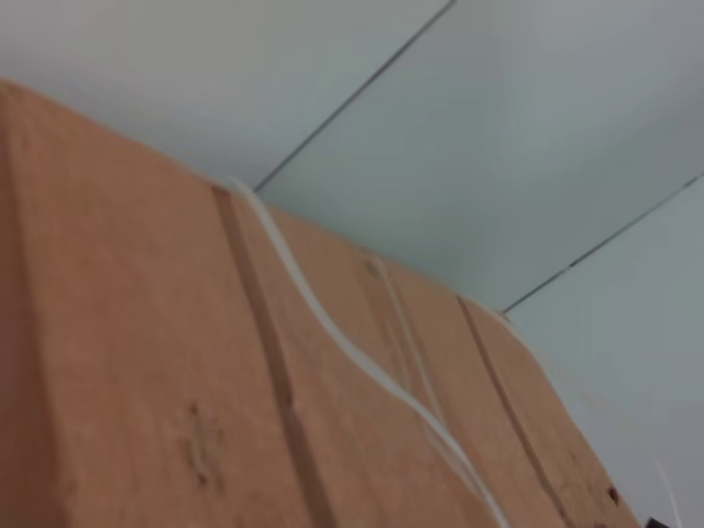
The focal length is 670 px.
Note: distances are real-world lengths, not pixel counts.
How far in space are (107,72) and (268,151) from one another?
0.585 feet

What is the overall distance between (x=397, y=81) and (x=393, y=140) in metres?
0.065

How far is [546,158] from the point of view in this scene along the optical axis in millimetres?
755

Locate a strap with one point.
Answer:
(364, 363)

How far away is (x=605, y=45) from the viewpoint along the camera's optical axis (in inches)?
26.70

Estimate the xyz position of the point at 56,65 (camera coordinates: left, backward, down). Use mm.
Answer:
(232, -545, -162)

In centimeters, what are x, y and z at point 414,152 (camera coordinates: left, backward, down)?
(-7.5, -72.7, -12.4)

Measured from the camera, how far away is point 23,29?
517 millimetres

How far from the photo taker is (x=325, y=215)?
0.761 m

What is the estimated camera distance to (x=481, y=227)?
806mm

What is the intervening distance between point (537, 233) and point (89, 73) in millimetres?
529

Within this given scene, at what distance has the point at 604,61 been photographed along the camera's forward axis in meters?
0.688

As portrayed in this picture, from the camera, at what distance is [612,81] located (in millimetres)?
704

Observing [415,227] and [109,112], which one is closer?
[109,112]

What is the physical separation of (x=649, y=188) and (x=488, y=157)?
20.6 cm

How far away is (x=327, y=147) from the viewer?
704 mm
